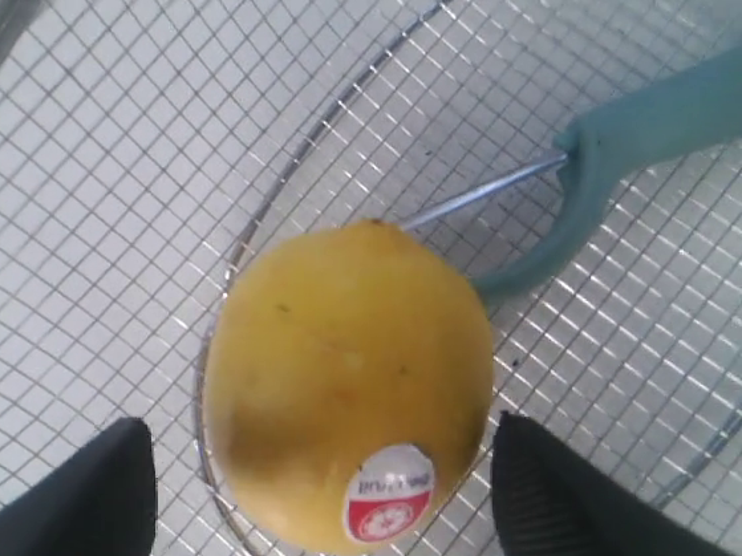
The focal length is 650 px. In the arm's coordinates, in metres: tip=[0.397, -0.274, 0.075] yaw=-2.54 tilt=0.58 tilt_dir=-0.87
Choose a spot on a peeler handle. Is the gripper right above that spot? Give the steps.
Peeler handle: pixel (686, 113)
Spot straight below the gripper: (324, 463)
Error right in the picture ≈ 0.084 m
Error up in the picture ≈ 0.080 m
Picture right, in the arm's axes = (cos(yaw), sin(yaw)) = (cos(-2.54), sin(-2.54)) = (-0.824, -0.566)
Picture up, in the arm's axes = (-sin(yaw), cos(yaw)) = (0.566, -0.824)
Move = error right × picture right + error up × picture up = 0.084 × (-0.824, -0.566) + 0.080 × (0.566, -0.824) = (-0.024, -0.113) m
Target = tip + move = (0.397, -0.274) + (-0.024, -0.113) = (0.373, -0.387) m
Length of the move = √((-0.024)² + (-0.113)²) = 0.116 m
Lined up (within 0.02 m)? 0.116 ≥ 0.02, so no
